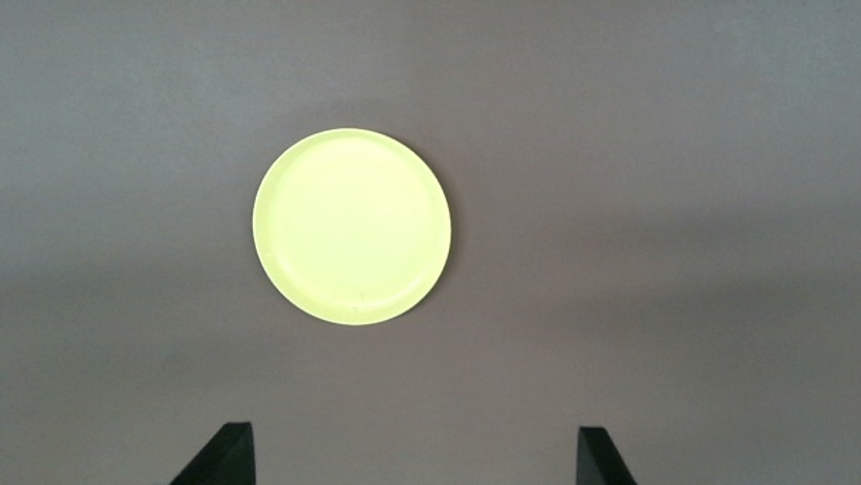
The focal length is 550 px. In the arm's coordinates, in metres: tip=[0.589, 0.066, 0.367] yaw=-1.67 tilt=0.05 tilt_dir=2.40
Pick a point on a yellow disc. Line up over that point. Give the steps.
Yellow disc: at (351, 221)
Where the gripper would land: (455, 238)
Error right in the image: about -0.099 m
Error up in the image: about 0.018 m
Image right, in the arm's axes = (cos(yaw), sin(yaw)) = (cos(-1.67), sin(-1.67)) = (-0.099, -0.995)
Image up, in the arm's axes = (-sin(yaw), cos(yaw)) = (0.995, -0.099)
Move = error right * image right + error up * image up = -0.099 * (-0.099, -0.995) + 0.018 * (0.995, -0.099) = (0.028, 0.097) m
Target = tip + move = (0.589, 0.066) + (0.028, 0.097) = (0.617, 0.163) m
Distance to move = sqrt(0.028^2 + 0.097^2) = 0.101 m
Lined up before moving (within 0.02 m)? 0.101 >= 0.02, so no
